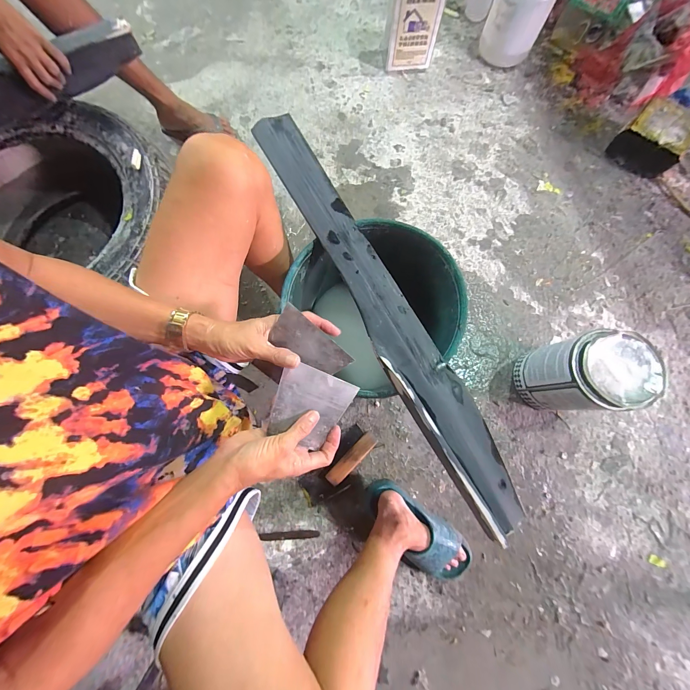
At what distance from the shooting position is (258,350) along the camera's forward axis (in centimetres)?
33.5

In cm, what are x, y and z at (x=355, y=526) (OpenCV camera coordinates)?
(2.5, 43.2, 69.0)

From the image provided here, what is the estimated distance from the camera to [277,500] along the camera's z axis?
70.7cm

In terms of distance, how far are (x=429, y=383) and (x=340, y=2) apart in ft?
4.835

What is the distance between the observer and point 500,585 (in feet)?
2.228

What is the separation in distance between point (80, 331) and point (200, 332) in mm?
115

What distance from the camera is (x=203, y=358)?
0.446 metres

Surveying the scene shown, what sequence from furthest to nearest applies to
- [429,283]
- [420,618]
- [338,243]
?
1. [420,618]
2. [429,283]
3. [338,243]

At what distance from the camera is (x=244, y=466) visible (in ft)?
1.021

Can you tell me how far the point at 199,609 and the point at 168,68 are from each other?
59.39 inches

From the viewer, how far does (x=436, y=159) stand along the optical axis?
923mm

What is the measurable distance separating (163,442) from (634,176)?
1.393 metres

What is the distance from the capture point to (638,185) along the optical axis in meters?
0.895

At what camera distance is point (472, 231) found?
870 millimetres

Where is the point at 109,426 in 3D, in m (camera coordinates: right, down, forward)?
(-0.201, 0.069, 0.247)

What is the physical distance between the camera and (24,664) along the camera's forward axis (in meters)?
0.232

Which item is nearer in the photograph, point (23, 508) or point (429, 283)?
point (23, 508)

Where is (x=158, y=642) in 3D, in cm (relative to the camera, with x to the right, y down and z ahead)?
(-21.0, 33.5, 32.7)

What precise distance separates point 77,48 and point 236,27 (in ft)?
2.202

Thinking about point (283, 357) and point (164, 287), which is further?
point (164, 287)

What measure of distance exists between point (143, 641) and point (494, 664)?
781 millimetres

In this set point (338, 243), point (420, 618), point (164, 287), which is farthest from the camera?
point (420, 618)
